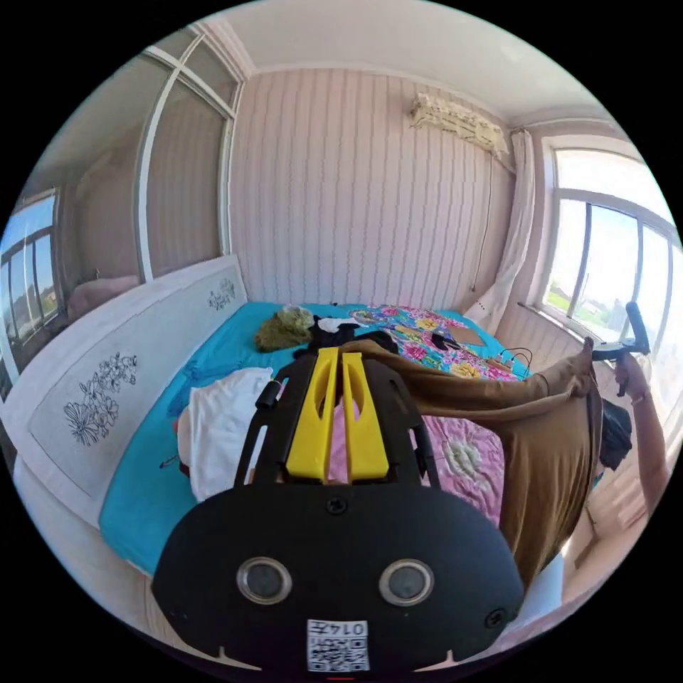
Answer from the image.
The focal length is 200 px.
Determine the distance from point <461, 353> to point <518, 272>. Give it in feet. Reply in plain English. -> Point <461, 353> and point <518, 272> sit about 4.2ft from each other.
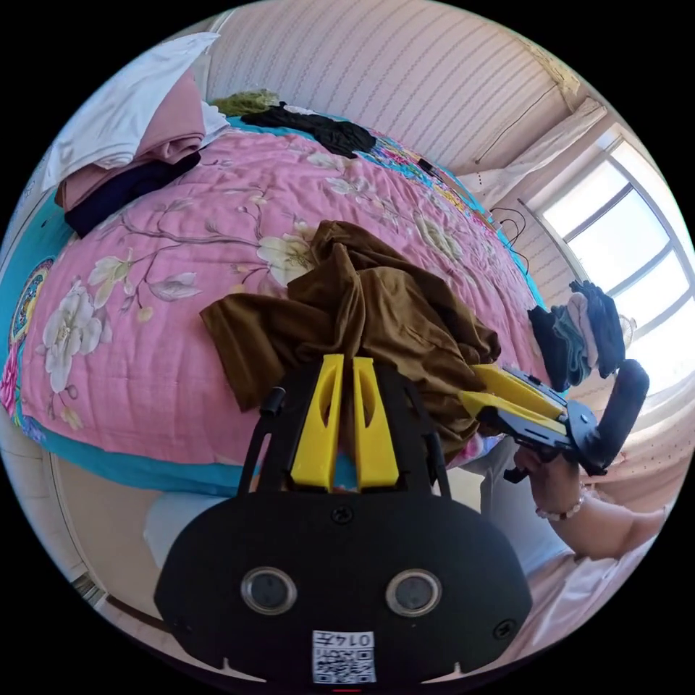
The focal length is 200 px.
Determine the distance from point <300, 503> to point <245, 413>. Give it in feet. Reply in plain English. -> Point <300, 503> and point <245, 413> sit about 0.5ft from each other.
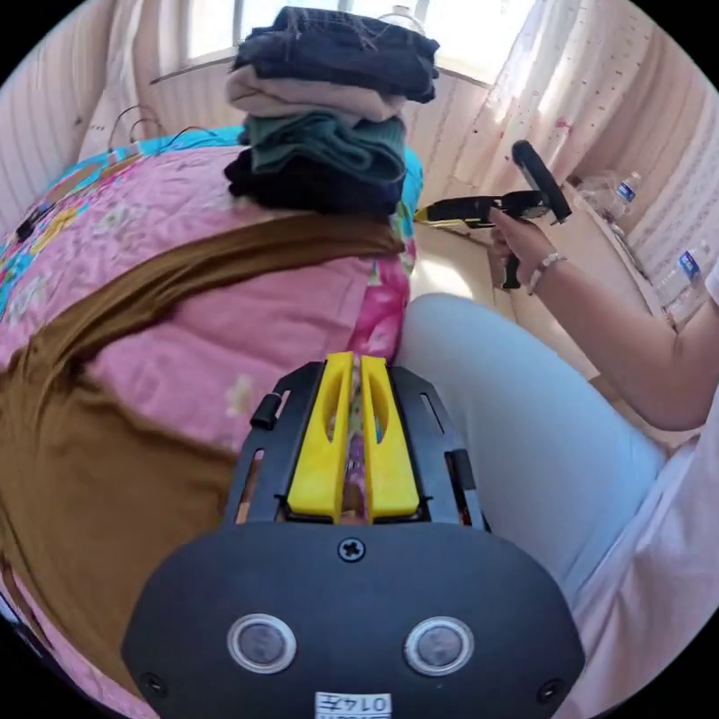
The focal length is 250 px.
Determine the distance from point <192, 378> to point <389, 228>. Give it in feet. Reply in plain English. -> Point <192, 378> and point <389, 228> sit about 1.2ft from each other.
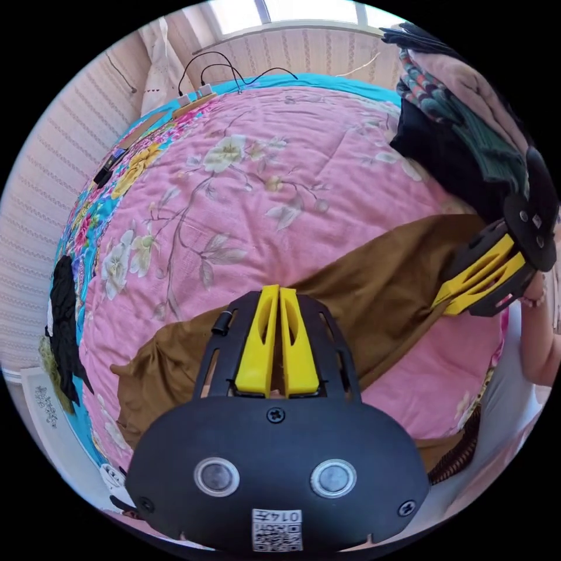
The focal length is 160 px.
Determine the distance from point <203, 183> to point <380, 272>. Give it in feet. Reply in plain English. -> Point <203, 183> and point <380, 272> sit about 0.9ft from each other.
